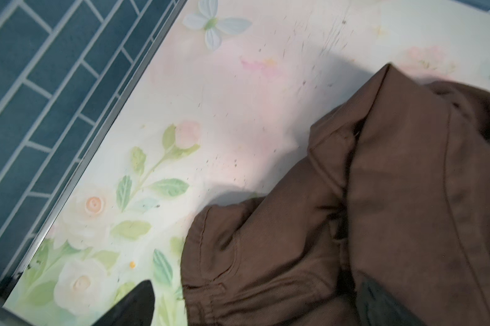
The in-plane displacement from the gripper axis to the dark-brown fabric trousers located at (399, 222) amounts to 0.16 metres to the right and 0.07 metres down.
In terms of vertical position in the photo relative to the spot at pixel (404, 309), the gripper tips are further up.
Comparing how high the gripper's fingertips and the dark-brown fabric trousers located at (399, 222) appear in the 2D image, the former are lower.
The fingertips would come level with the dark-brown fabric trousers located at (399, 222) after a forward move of 0.11 metres.
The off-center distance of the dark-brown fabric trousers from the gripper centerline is 0.16 metres to the right.
